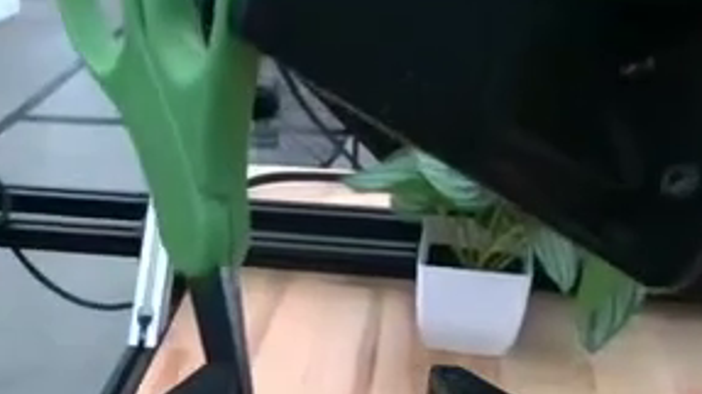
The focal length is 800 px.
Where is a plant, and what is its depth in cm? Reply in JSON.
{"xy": [497, 236], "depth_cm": 46.9}
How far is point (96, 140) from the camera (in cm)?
316.2
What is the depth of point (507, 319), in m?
0.49
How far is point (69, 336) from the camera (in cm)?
210.3
